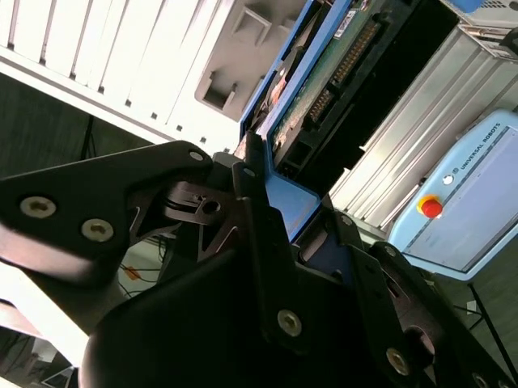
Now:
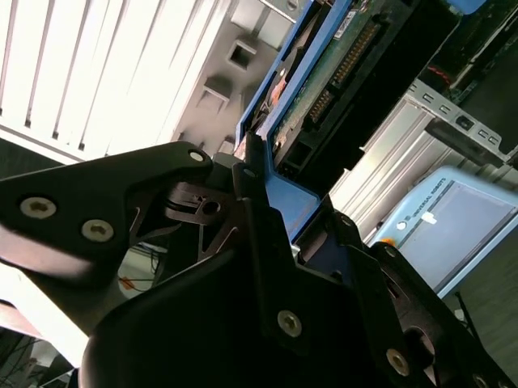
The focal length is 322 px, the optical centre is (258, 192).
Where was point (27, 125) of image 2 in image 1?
[42, 63]
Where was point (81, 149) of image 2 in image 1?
[100, 92]
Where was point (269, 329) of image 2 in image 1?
on the gripper
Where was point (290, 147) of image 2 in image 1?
moved
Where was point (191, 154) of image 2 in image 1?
on the gripper
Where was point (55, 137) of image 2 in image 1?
[72, 78]
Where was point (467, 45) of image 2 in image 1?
out of view
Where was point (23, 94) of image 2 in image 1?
[38, 25]
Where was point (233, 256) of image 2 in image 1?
on the gripper
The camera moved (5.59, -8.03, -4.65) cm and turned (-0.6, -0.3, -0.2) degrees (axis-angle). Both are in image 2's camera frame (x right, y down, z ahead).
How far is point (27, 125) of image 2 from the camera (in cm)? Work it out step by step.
Same point in image 1: (42, 63)
Lens distortion: small
Without the rotation = (42, 63) rotated by (0.6, 0.3, 0.2) degrees = (44, 59)
Shift in y = 59 - 125 = -66 px
Pixels from centre = 59 - 192 = -133 px
Depth = (focal length * move down - pixels from centre * move ahead) / shift = (322 * (-8.03) - (-133) * (-4.65)) / (-66) = (-2585.66 - 618.45) / (-66) = -3204.11 / (-66) = 48.5 cm
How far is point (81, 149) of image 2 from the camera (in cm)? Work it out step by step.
Same point in image 1: (100, 92)
Lens distortion: small
Without the rotation = (100, 92) rotated by (0.6, 0.3, 0.2) degrees = (102, 88)
Shift in y = 88 - 149 = -61 px
Pixels from centre = 88 - 192 = -104 px
Depth = (focal length * move down - pixels from centre * move ahead) / shift = (322 * (-8.03) - (-104) * (-4.65)) / (-61) = (-2585.66 - 483.6) / (-61) = -3069.26 / (-61) = 50.3 cm
